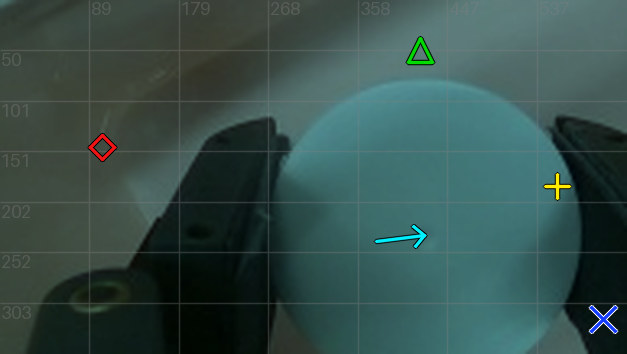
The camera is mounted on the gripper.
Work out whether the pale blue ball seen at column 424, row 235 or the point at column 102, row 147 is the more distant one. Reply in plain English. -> I think the point at column 102, row 147.
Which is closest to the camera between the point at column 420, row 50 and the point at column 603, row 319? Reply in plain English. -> It looks like the point at column 603, row 319 is nearer.
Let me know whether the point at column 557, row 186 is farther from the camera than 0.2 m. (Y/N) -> N.
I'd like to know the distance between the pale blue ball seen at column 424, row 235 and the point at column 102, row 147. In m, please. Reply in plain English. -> Estimated: 0.143 m.
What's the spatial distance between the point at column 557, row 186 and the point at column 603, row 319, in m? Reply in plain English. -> Roughly 0.017 m in a straight line.
